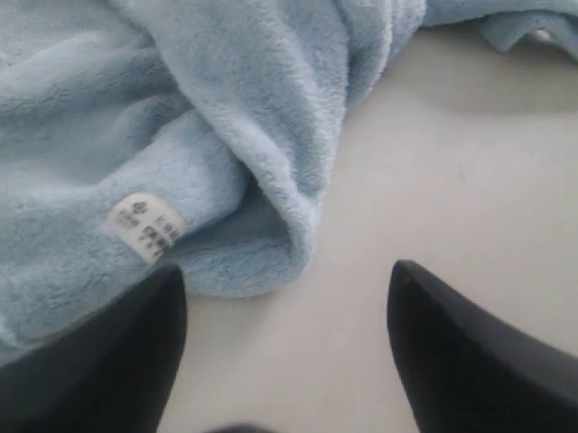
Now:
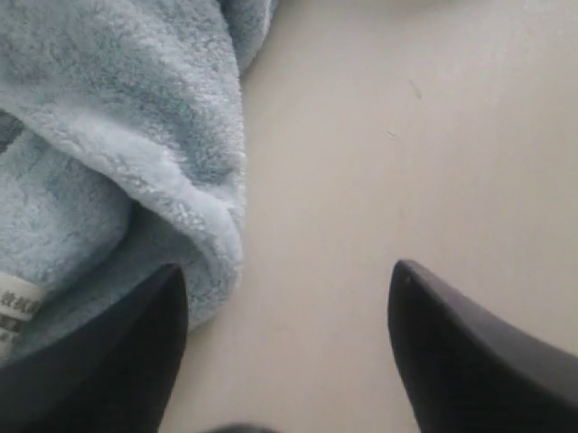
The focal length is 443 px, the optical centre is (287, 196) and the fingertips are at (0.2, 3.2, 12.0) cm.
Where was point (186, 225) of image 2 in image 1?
[292, 216]
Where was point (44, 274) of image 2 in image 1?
[192, 219]
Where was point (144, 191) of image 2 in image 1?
[272, 184]
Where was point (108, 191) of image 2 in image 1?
[238, 176]
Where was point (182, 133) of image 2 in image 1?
[299, 152]
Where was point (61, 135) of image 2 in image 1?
[228, 128]
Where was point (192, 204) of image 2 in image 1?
[299, 203]
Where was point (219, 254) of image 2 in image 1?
[305, 244]
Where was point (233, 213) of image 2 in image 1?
[315, 219]
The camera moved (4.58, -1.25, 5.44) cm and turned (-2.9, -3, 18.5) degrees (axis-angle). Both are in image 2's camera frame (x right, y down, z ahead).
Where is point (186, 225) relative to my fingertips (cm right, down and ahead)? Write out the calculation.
Match in image 1: (292, 216)
Lens distortion: small
Without the rotation = (292, 216) rotated by (2.9, 3, -18.5) degrees = (317, 188)
Parallax in x = 317 - 186 = 131 px
Pixels from centre = 317 - 287 = 30 px
Depth = (focal length * move right - pixels from centre * move ahead) / parallax = (443 * 4.58 - 30 * 5.44) / 131 = (2028.94 - 163.2) / 131 = 1865.74 / 131 = 14.2 cm
Right of the camera = (x - centre x) * depth / focal length = (186 - 287) * 14.2 / 443 = -3.2 cm
Down from the camera = (y - centre y) * depth / focal length = (225 - 196) * 14.2 / 443 = 0.9 cm
Offset = (right, down, depth) - fingertips = (-3.2, 0.9, 14.2) - (0.2, 3.2, 12.0) = (-3.4, -2.3, 2.2) cm
Is that point where the fingertips would close? no
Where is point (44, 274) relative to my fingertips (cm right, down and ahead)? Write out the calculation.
Match in image 1: (192, 219)
Lens distortion: small
Without the rotation = (192, 219) rotated by (2.9, 3, -18.5) degrees = (224, 222)
Parallax in x = 224 - 44 = 180 px
Pixels from centre = 224 - 287 = -63 px
Depth = (focal length * move right - pixels from centre * move ahead) / parallax = (443 * 4.58 - (-63) * 5.44) / 180 = (2028.94 - (-342.72)) / 180 = 2371.66 / 180 = 13.2 cm
Right of the camera = (x - centre x) * depth / focal length = (44 - 287) * 13.2 / 443 = -7.2 cm
Down from the camera = (y - centre y) * depth / focal length = (274 - 196) * 13.2 / 443 = 2.3 cm
Offset = (right, down, depth) - fingertips = (-7.2, 2.3, 13.2) - (0.2, 3.2, 12.0) = (-7.4, -0.9, 1.2) cm
Is that point where the fingertips would close? no
